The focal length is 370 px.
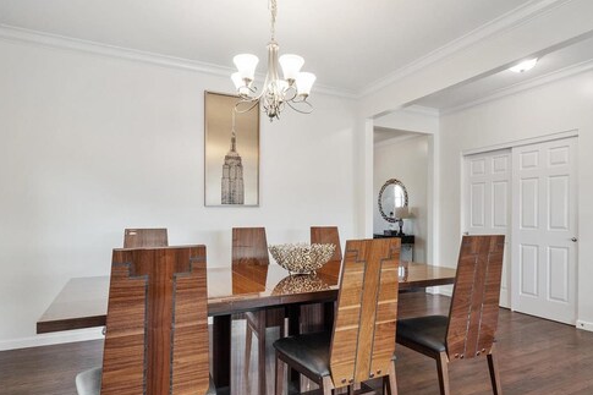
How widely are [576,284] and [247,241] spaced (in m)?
3.29

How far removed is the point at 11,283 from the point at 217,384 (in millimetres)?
2018

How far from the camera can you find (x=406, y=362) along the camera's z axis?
274 cm

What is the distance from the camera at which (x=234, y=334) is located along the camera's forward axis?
6.43ft

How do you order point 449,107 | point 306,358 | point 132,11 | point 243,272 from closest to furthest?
point 306,358, point 243,272, point 132,11, point 449,107

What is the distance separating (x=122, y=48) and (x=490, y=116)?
13.3ft

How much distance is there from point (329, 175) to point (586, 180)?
2571 millimetres

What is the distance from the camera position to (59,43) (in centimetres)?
331

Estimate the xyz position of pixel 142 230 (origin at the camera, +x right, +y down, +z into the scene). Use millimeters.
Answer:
(-1105, 244, 2709)

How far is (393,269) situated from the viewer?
1633 mm

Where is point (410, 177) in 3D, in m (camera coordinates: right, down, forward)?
(1.80, -0.30, 5.87)

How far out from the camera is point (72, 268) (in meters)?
3.28

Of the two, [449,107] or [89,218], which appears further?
[449,107]

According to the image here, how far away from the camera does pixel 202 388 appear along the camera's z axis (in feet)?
4.23

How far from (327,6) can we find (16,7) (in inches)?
89.0

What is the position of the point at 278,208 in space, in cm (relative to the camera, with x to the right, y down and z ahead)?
(-20, 13, 412)

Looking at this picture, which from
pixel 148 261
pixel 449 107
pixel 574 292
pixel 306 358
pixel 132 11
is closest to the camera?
pixel 148 261

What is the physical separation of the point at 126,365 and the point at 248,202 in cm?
282

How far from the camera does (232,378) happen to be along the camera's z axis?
1.95 meters

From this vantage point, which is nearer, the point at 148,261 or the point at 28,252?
the point at 148,261

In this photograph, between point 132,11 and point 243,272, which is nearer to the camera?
point 243,272

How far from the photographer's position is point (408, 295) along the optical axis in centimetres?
489

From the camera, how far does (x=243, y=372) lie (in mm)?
1967
